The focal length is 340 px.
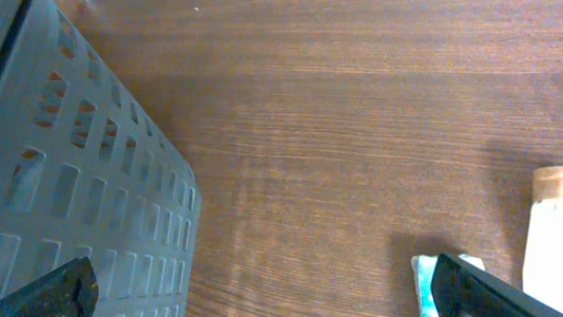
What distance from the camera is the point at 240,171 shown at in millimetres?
381

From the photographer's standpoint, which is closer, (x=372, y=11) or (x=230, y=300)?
(x=230, y=300)

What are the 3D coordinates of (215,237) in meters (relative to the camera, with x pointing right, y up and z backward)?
(-0.070, -0.083, -0.361)

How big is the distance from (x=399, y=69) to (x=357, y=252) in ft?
0.67

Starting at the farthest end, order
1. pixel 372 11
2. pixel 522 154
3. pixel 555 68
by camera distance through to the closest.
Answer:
pixel 372 11
pixel 555 68
pixel 522 154

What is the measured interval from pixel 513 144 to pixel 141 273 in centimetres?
34.5

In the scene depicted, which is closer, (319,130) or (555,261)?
(555,261)

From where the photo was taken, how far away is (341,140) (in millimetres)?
369

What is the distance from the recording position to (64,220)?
0.15 metres

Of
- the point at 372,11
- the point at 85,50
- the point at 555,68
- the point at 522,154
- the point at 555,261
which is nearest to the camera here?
the point at 85,50

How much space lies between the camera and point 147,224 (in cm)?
24.1

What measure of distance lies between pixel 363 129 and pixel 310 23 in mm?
161

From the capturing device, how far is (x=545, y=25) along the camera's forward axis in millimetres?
366

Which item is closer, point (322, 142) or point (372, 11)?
point (322, 142)

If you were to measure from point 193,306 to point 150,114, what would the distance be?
241 millimetres

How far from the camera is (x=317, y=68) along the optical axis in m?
0.41

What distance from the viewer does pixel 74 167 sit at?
0.528 ft

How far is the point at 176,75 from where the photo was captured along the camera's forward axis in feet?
1.47

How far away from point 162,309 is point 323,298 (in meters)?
0.14

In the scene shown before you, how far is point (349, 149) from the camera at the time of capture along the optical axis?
36.4 centimetres

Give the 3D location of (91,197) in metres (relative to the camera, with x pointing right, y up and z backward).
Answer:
(-0.100, -0.020, -0.175)

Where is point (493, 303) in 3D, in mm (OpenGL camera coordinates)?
(44, -30, -73)

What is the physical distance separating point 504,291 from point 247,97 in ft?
1.20
